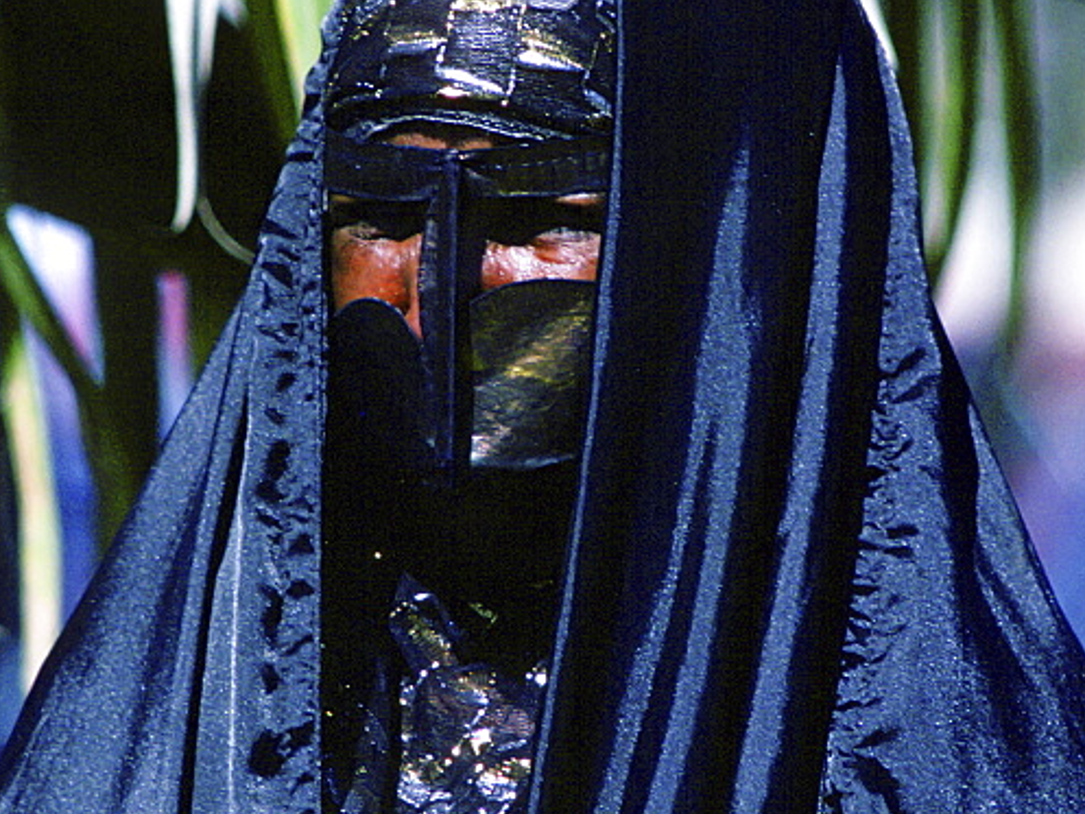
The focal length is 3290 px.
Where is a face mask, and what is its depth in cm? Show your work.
Pixel: (470, 332)
Endpoints: (457, 481), (466, 149)
Size in pixels = √((466 − 457)² + (481 − 149)²) = 332 px
True size ≈ 11.5 cm
Distance = focal length × true size ÷ size in pixels = 3290 × 11.5 ÷ 332 = 114.0 cm
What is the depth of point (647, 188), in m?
1.113
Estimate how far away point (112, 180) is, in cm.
171.6
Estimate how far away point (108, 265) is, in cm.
171.0
